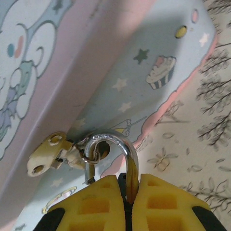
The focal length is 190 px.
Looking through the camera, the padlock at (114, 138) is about 8.2 cm away.
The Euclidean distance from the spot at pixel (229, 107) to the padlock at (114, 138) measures 5.9 cm.
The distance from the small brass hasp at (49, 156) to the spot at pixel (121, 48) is 4.9 cm.
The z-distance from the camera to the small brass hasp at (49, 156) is 7.4 cm.
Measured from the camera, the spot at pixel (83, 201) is 7.0 cm away.
